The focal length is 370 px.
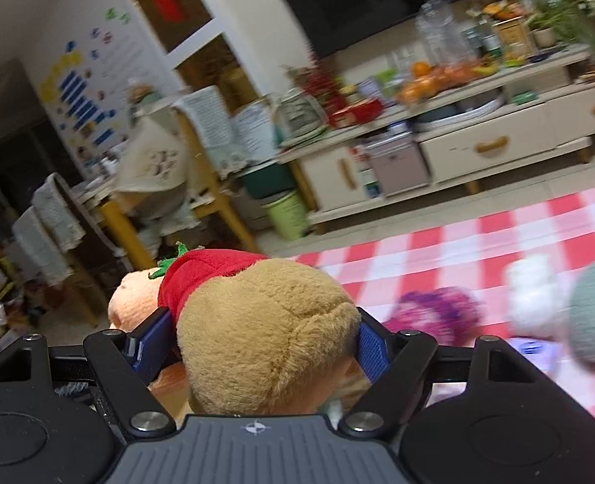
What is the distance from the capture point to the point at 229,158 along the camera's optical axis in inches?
65.69

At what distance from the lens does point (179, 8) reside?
160.1 centimetres

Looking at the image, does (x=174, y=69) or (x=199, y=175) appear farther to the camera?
(x=174, y=69)

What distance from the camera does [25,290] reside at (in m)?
2.59

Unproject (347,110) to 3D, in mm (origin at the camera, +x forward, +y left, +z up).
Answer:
(1343, -198, 499)

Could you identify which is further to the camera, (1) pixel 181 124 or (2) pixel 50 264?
(2) pixel 50 264

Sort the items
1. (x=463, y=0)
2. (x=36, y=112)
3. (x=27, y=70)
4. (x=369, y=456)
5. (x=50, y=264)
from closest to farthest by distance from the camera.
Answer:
(x=369, y=456), (x=463, y=0), (x=50, y=264), (x=27, y=70), (x=36, y=112)

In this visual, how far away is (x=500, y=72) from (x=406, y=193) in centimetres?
61.1

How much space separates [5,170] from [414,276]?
14.658 ft

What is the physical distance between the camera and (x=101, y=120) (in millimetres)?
2349

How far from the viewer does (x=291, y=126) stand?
1.57 meters

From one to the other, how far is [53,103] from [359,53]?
259.3 centimetres

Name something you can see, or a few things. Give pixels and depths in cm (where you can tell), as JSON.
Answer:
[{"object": "tan plush", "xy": [265, 332]}, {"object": "purple toy", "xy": [432, 312], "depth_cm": 30.2}]

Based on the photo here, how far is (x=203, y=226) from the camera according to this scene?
208.0 centimetres

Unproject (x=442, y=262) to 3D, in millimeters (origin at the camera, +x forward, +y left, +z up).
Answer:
(425, -177, -25)

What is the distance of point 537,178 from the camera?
116.2 centimetres

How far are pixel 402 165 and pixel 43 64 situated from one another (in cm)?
290.9

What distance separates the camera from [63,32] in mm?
2003
